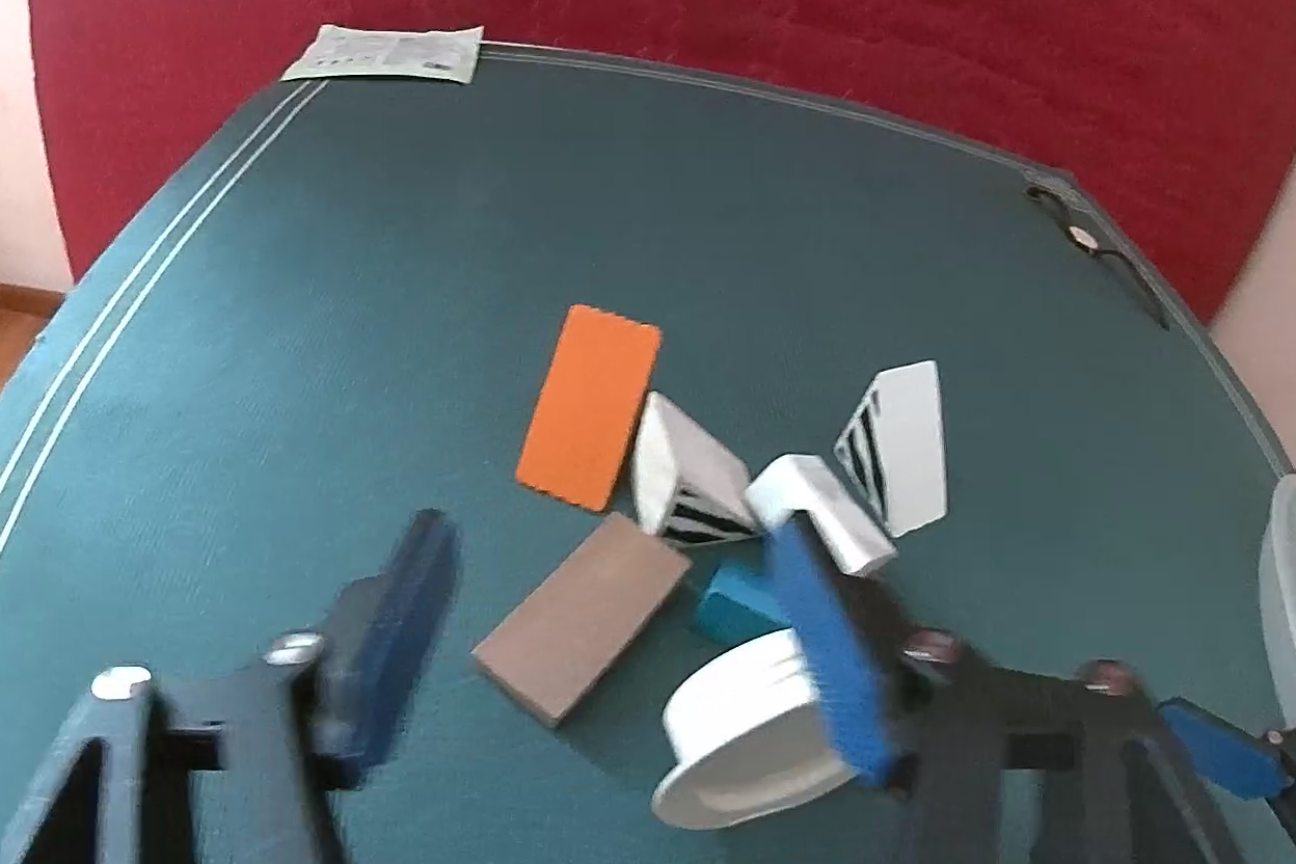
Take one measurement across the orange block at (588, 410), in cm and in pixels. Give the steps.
Actual span ≈ 6.0 cm
Endpoints: (559, 501), (620, 315)
Span in pixels = √((620 − 559)² + (501 − 315)²) = 196 px
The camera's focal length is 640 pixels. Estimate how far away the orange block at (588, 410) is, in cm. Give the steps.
Distance = focal length × actual span ÷ span in pixels = 640 × 6.0 ÷ 196 = 19.6 cm
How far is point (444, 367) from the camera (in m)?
0.23
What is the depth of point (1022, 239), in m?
0.41
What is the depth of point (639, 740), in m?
0.14
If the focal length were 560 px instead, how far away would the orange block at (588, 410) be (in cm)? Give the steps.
Distance = focal length × actual span ÷ span in pixels = 560 × 6.0 ÷ 196 = 17.1 cm
